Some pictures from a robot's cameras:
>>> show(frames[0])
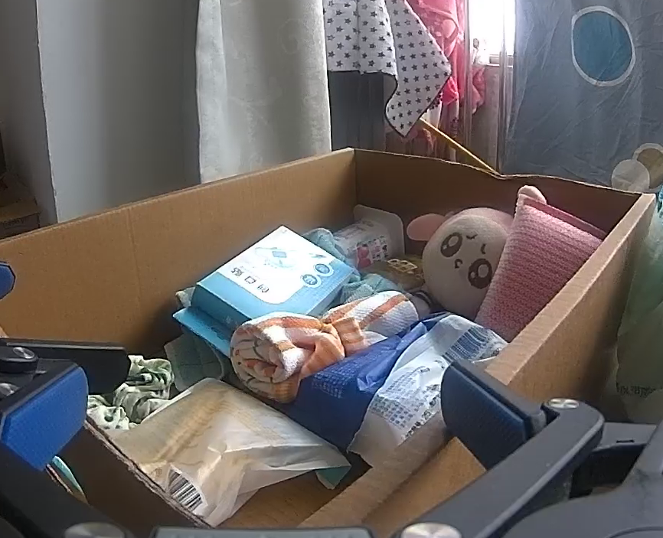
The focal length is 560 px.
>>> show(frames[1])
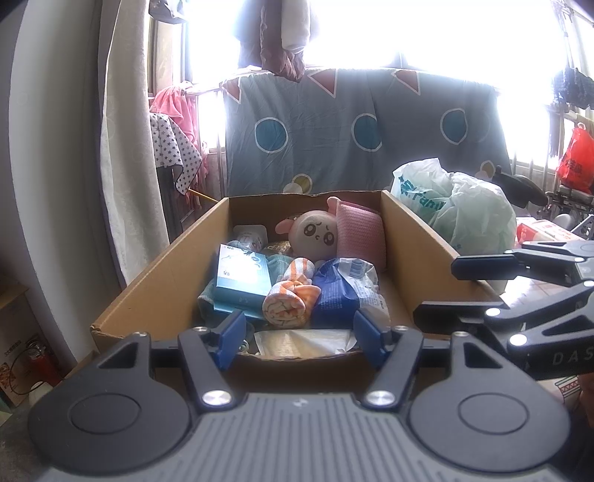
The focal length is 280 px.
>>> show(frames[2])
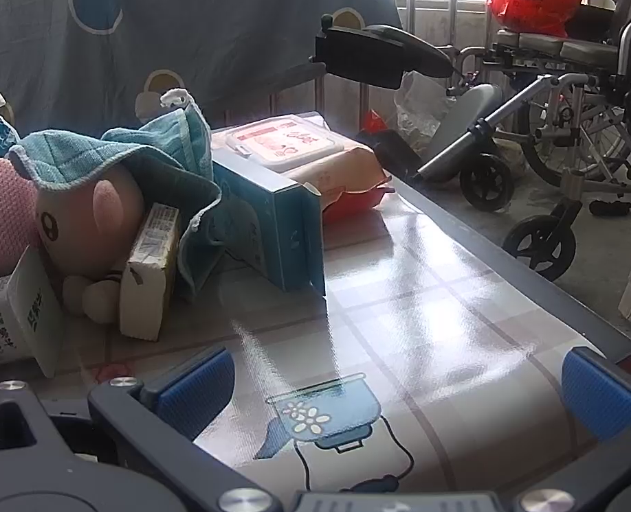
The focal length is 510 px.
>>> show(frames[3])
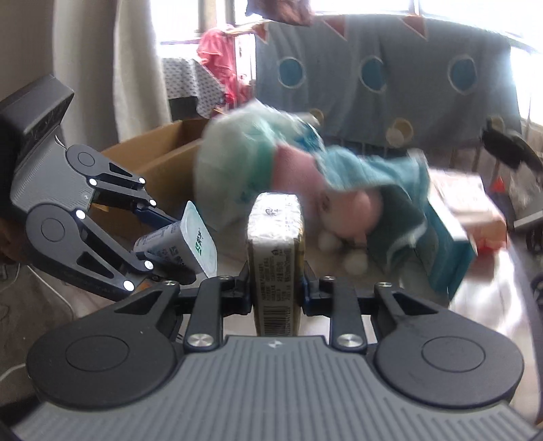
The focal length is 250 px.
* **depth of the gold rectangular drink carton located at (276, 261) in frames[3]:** 0.098 meters
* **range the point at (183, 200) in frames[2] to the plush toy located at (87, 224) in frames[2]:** 0.068 meters
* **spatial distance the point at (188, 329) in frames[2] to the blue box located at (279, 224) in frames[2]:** 0.085 meters
